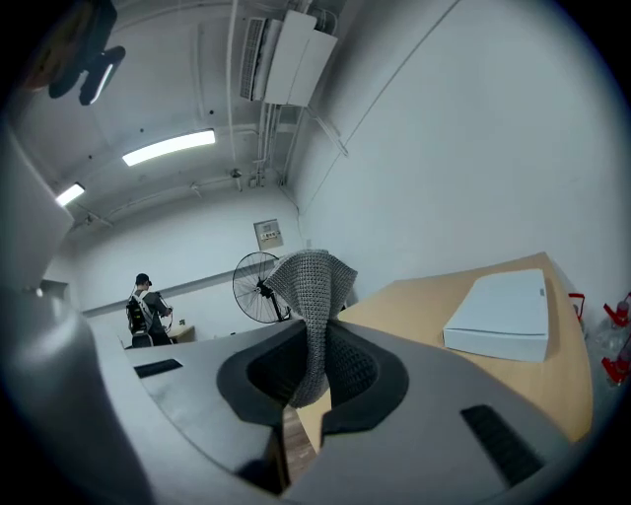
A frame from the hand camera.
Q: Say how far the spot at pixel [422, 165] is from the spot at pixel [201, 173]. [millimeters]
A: 3059
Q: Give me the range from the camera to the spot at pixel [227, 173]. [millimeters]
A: 2223
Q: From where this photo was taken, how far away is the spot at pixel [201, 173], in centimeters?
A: 206.9
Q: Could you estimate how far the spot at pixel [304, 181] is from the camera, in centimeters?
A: 234.9
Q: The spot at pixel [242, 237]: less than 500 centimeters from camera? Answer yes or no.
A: yes
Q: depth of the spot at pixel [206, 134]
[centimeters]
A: 120.2
